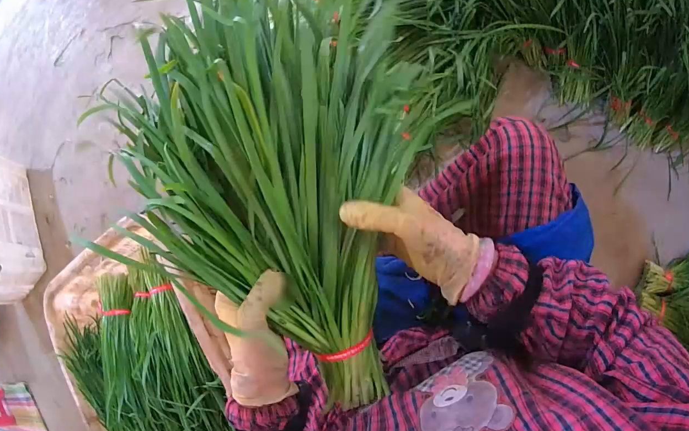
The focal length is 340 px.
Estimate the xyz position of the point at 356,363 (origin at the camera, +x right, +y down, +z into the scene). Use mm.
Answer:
(17, 161, 345)

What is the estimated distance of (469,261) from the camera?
0.923 ft

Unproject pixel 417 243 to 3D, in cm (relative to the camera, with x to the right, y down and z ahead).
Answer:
(6.1, 2.4, 28.2)

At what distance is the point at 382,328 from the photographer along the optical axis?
47.2 cm

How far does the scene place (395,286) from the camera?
1.505ft

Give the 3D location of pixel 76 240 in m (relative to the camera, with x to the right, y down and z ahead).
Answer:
(-1.003, 0.138, 0.998)

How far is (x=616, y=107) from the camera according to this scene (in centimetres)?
65.0

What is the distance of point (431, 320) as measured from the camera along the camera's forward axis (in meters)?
0.454

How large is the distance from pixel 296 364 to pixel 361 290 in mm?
243

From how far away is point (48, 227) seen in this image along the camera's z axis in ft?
3.366

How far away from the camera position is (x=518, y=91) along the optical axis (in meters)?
0.751

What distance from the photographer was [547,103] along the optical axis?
2.468 feet

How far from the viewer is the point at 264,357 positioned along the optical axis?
0.965 ft

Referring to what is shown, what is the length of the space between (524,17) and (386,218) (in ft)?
2.177

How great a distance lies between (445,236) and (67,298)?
882 mm

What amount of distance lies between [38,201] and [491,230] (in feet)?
5.350

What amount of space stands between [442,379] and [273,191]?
0.231 metres
